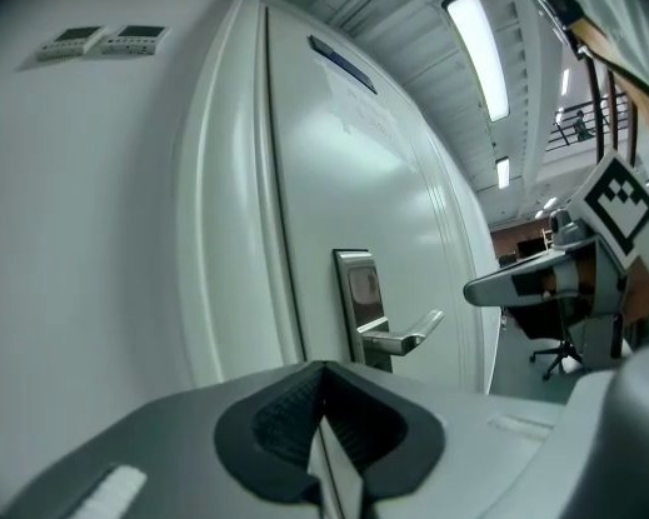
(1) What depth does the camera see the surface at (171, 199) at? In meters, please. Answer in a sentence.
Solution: Relative to the camera, the surface at (171, 199) sits at a depth of 0.122 m.
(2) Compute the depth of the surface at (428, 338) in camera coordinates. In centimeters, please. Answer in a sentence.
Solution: The surface at (428, 338) appears at a camera distance of 34.8 cm.
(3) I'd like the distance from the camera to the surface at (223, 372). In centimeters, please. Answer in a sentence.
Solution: The z-distance from the camera to the surface at (223, 372) is 11.2 cm.
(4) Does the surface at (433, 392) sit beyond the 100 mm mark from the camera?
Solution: No
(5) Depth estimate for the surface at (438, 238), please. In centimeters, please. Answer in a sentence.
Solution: From the lens, the surface at (438, 238) is about 51.4 cm away.
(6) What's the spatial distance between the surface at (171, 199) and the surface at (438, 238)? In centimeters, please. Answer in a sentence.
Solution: The Euclidean distance from the surface at (171, 199) to the surface at (438, 238) measures 60.1 cm.
